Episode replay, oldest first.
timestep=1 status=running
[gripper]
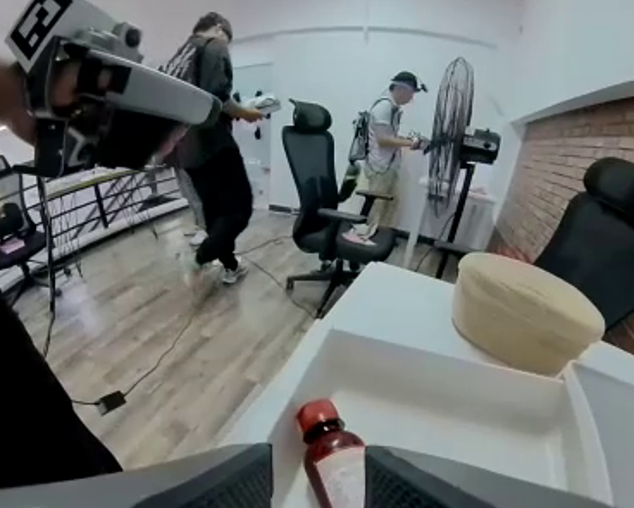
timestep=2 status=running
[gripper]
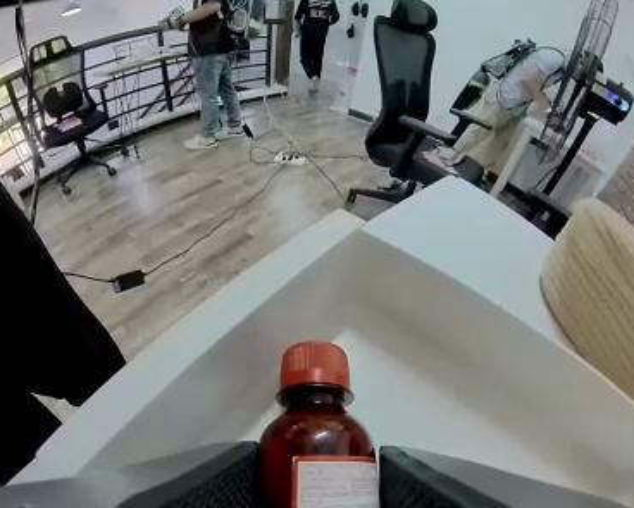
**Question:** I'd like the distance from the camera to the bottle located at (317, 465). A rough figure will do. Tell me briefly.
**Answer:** About 7 cm.

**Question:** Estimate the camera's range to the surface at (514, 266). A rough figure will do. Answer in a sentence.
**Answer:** I'd say 24 cm.

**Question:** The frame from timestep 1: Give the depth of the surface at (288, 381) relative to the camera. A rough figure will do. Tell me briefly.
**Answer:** Approximately 17 cm.

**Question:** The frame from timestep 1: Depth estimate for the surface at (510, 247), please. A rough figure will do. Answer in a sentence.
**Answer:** It's roughly 169 cm from the lens.

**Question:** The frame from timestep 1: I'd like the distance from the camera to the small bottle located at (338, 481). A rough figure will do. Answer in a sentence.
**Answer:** It's roughly 11 cm from the lens.

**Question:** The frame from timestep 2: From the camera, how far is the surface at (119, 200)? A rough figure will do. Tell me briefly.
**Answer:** Roughly 154 cm from the viewpoint.

